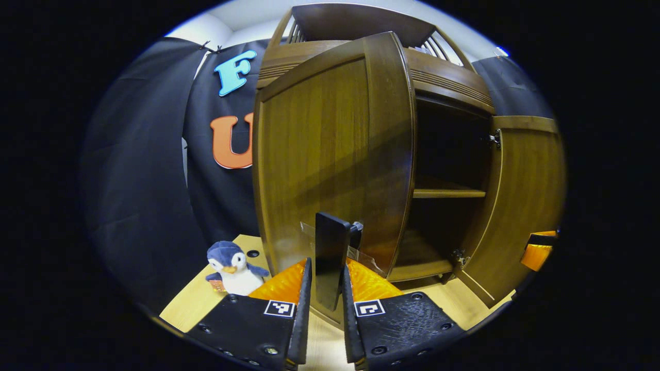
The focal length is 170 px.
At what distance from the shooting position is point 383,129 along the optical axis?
11.0 centimetres

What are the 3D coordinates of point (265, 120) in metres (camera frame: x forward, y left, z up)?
(0.237, 0.105, 0.127)

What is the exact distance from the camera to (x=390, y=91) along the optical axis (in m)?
0.10

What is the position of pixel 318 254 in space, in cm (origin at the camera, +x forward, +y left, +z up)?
(12.6, 0.9, -6.3)

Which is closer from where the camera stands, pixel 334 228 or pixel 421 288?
pixel 334 228

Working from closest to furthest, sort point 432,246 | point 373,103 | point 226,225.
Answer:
point 373,103, point 432,246, point 226,225

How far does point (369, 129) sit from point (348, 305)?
0.442ft

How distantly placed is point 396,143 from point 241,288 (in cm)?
45.7

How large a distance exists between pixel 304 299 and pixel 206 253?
0.90 m

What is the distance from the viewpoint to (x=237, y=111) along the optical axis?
0.58 m

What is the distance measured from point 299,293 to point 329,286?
0.05 m

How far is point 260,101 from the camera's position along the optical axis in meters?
0.23

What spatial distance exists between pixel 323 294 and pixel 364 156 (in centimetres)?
15.4

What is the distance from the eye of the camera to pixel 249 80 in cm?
55.1

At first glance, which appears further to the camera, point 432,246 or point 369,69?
point 432,246

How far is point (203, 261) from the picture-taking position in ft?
1.94

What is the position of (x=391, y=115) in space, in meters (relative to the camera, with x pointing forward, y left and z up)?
(0.102, -0.045, 0.060)

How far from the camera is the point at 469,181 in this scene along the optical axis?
0.32 meters

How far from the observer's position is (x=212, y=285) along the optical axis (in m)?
0.27

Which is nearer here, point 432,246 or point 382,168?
point 382,168

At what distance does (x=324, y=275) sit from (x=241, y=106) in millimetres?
783

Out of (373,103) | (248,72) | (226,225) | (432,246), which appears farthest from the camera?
(226,225)

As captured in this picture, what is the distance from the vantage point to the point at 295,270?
11.3cm
